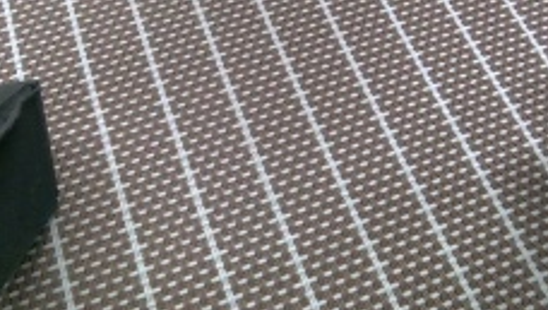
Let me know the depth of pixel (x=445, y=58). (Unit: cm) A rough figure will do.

Around 11 centimeters

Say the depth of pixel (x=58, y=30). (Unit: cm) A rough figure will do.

Around 11 centimeters

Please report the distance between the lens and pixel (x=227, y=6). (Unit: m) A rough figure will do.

Around 0.11 meters

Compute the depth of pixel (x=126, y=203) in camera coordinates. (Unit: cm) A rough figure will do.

Around 10 centimeters

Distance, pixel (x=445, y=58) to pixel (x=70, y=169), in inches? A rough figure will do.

Around 3 inches

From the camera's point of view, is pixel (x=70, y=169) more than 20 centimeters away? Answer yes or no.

No

